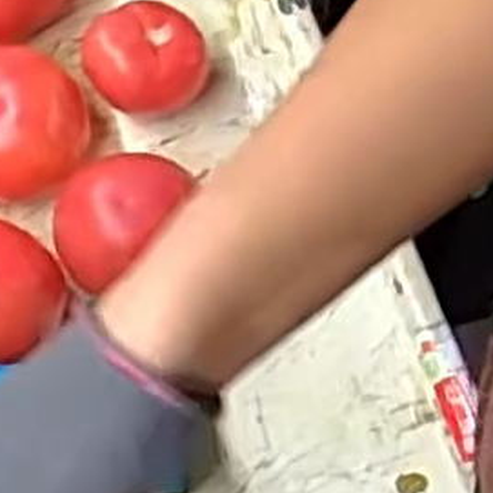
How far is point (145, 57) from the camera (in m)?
0.613
